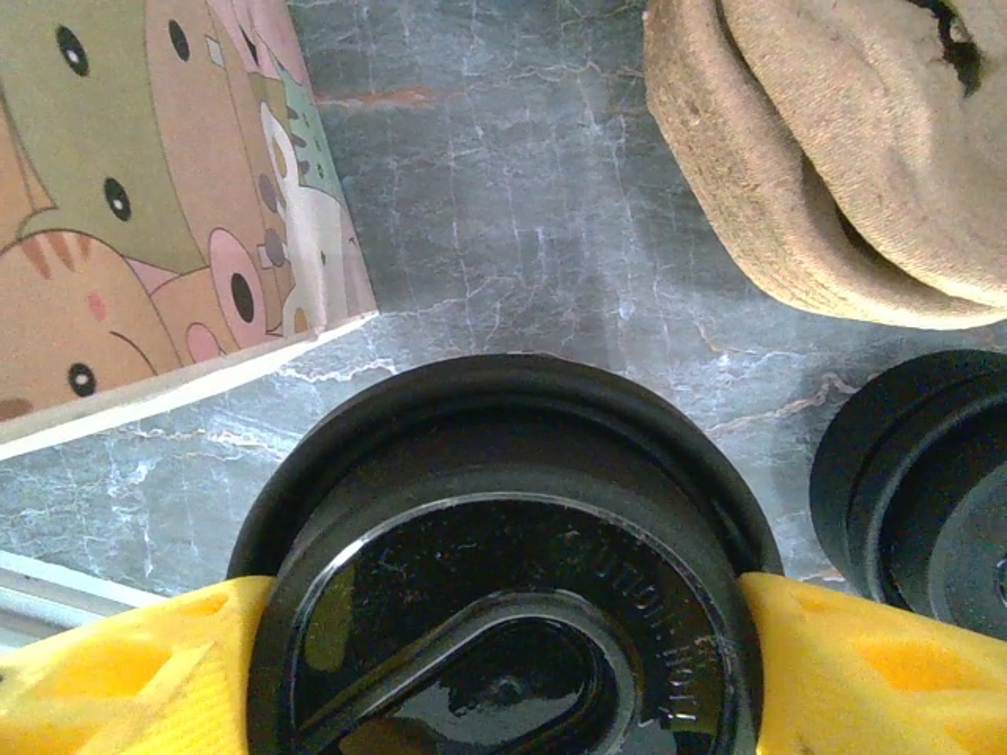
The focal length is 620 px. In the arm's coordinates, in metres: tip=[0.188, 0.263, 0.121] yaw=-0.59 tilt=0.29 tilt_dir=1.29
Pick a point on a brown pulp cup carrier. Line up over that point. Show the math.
Brown pulp cup carrier: pixel (834, 142)
Going straight down, the gripper lands at: (512, 603)
Gap right in the picture ≈ 0.051 m
Gap up in the picture ≈ 0.071 m
Picture right, in the arm's axes = (cos(yaw), sin(yaw)) = (cos(-0.59), sin(-0.59)) = (0.831, -0.556)
Picture up, in the arm's axes = (-sin(yaw), cos(yaw)) = (0.556, 0.831)
Move = gap right × picture right + gap up × picture up = 0.051 × (0.831, -0.556) + 0.071 × (0.556, 0.831) = (0.082, 0.031) m
Goal = tip + move = (0.188, 0.263) + (0.082, 0.031) = (0.270, 0.294) m
Distance to move = √(0.082² + 0.031²) = 0.088 m
Lined up to begin with (within 0.02 m)? 0.088 ≥ 0.02, so no
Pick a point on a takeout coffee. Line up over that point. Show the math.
Takeout coffee: pixel (504, 521)
Going straight down, the gripper lands at: (512, 603)
Gap right in the picture ≈ 0.000 m
Gap up in the picture ≈ 0.019 m
Picture right, in the arm's axes = (cos(yaw), sin(yaw)) = (cos(-0.59), sin(-0.59)) = (0.831, -0.556)
Picture up, in the arm's axes = (-sin(yaw), cos(yaw)) = (0.556, 0.831)
Move = gap right × picture right + gap up × picture up = 0.000 × (0.831, -0.556) + 0.019 × (0.556, 0.831) = (0.011, 0.016) m
Goal = tip + move = (0.188, 0.263) + (0.011, 0.016) = (0.199, 0.279) m
Distance to move = √(0.011² + 0.016²) = 0.019 m
Lined up to begin with (within 0.02 m)? 0.019 < 0.02, so yes
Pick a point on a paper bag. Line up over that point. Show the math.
Paper bag: pixel (143, 189)
Going straight down, the gripper lands at: (512, 603)
Gap right in the picture ≈ -0.051 m
Gap up in the picture ≈ 0.062 m
Picture right, in the arm's axes = (cos(yaw), sin(yaw)) = (cos(-0.59), sin(-0.59)) = (0.831, -0.556)
Picture up, in the arm's axes = (-sin(yaw), cos(yaw)) = (0.556, 0.831)
Move = gap right × picture right + gap up × picture up = -0.051 × (0.831, -0.556) + 0.062 × (0.556, 0.831) = (-0.008, 0.080) m
Goal = tip + move = (0.188, 0.263) + (-0.008, 0.080) = (0.180, 0.343) m
Distance to move = √((-0.008)² + 0.080²) = 0.080 m
Lined up to begin with (within 0.02 m)? 0.080 ≥ 0.02, so no
